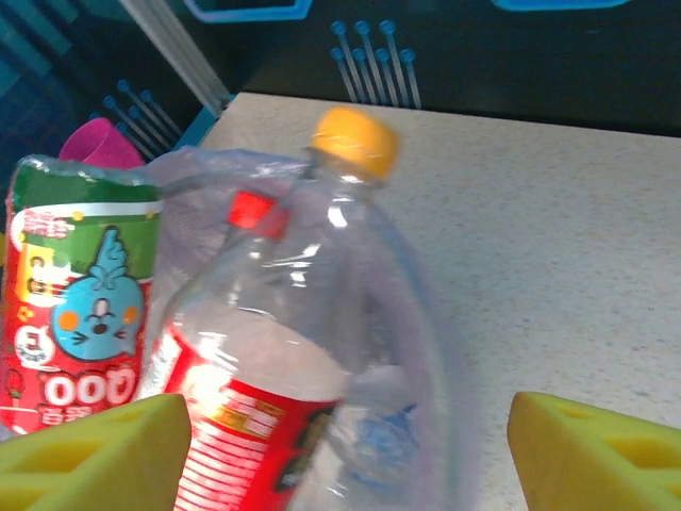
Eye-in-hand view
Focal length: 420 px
Distance from the claw tips to the red label at (x=247, y=421) is estimated at two inches.
